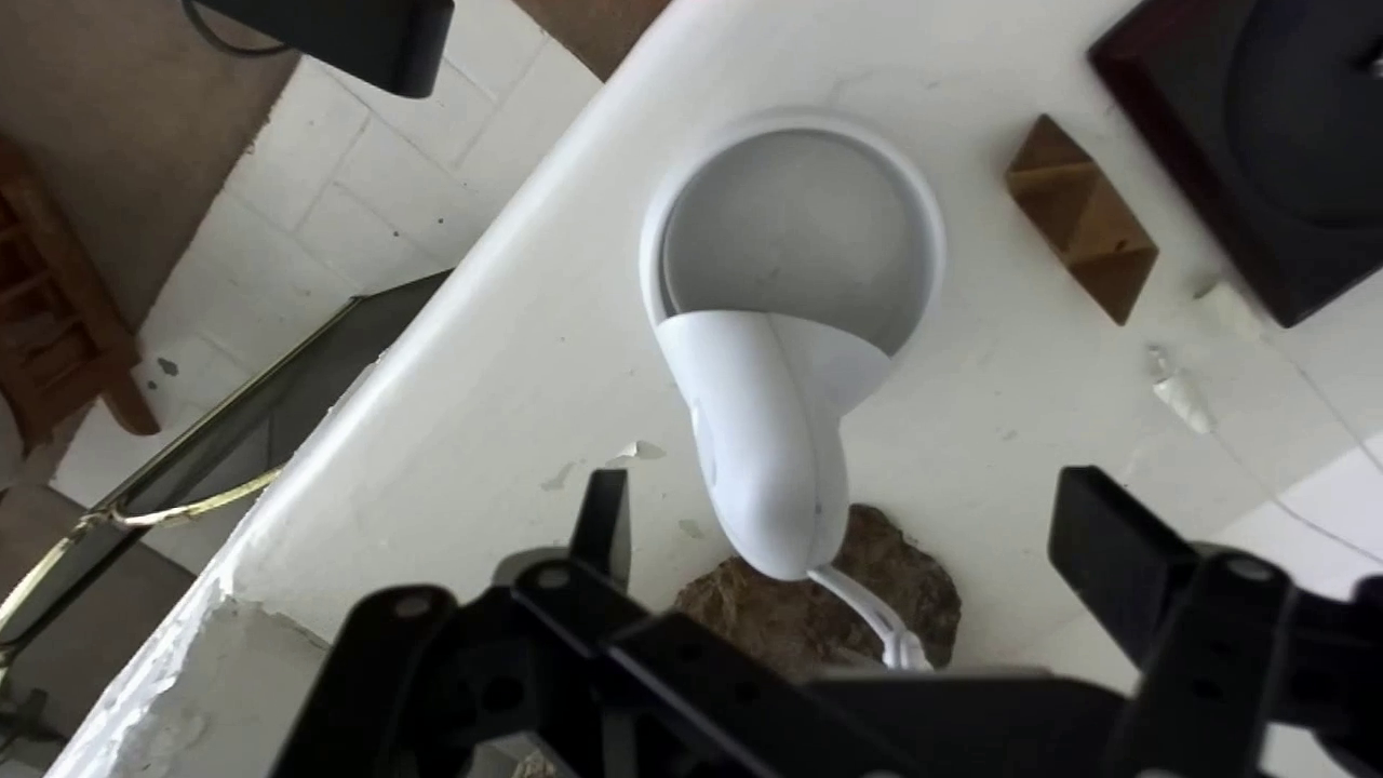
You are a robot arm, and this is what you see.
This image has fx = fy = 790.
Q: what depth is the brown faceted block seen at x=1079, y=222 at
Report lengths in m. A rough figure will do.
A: 0.23 m.
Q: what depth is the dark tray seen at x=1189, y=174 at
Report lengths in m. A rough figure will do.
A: 0.23 m.
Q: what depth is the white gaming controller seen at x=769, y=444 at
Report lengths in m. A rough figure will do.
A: 0.17 m.
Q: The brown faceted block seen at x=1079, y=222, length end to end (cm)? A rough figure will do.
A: 6 cm.
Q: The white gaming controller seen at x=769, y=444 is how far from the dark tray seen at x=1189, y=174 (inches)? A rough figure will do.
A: 6 in.
